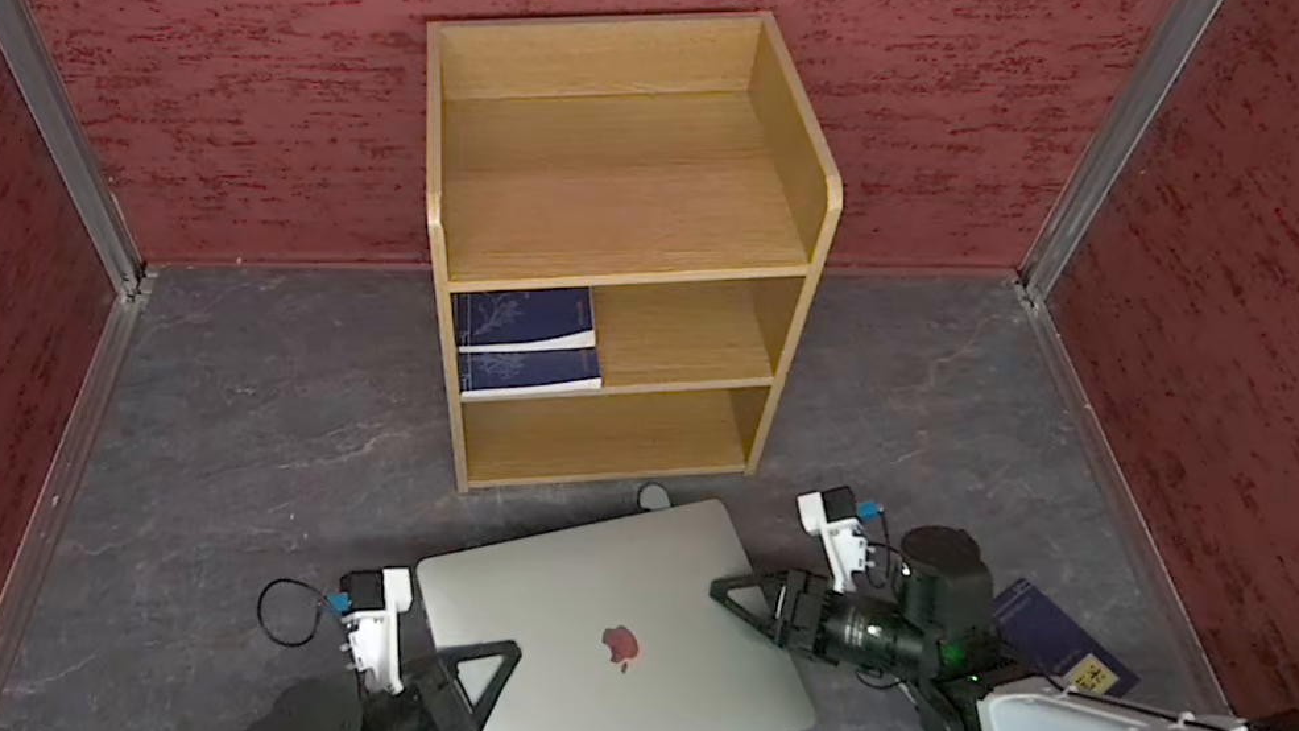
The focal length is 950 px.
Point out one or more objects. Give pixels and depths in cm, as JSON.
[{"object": "wooden shelf unit", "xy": [631, 215], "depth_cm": 82.8}, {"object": "blue book in shelf", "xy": [508, 342], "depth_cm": 90.3}]
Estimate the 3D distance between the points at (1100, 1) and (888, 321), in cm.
40.7
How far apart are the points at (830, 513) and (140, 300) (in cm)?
89.0
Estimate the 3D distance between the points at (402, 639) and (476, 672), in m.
0.065
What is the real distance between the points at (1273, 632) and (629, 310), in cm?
66.1
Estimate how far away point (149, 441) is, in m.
1.061
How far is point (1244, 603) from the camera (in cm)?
91.7
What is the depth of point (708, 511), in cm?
89.4
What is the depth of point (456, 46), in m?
0.879
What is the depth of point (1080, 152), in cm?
112.7
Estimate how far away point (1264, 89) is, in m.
0.893
